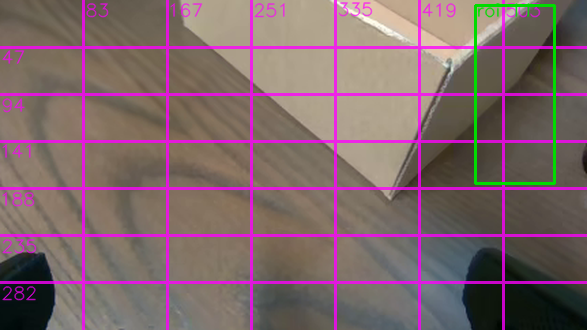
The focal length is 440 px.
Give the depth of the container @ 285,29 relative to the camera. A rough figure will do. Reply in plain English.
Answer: Looks like 9 in.
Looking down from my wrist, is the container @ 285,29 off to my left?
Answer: No.
